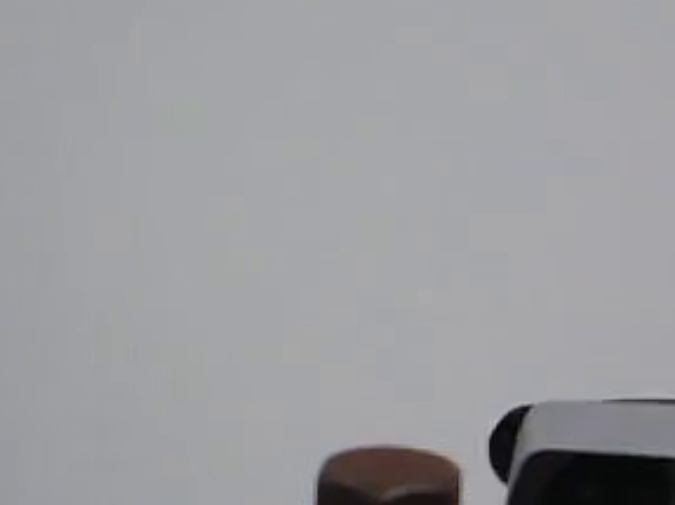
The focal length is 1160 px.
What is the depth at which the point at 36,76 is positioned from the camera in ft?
2.31

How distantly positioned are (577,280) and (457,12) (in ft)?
0.53

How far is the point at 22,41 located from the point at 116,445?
0.815ft

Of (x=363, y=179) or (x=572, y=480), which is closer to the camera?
(x=572, y=480)

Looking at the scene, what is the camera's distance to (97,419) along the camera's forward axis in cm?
70.5

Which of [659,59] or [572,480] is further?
[659,59]

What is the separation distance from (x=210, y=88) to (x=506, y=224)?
189 millimetres

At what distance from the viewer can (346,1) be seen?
2.160ft

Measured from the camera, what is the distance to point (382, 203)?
659 millimetres

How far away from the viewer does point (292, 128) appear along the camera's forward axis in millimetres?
668

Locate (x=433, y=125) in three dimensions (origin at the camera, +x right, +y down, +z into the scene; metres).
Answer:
(0.054, -0.071, 0.650)

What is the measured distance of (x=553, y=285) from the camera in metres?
0.64

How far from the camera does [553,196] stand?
0.64 meters

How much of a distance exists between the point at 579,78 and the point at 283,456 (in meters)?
0.27

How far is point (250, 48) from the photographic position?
67.3 cm

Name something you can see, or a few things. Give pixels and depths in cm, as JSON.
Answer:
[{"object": "held bolt", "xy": [389, 501], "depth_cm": 10.8}]

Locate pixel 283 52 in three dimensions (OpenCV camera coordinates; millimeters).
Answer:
(-31, -113, 668)
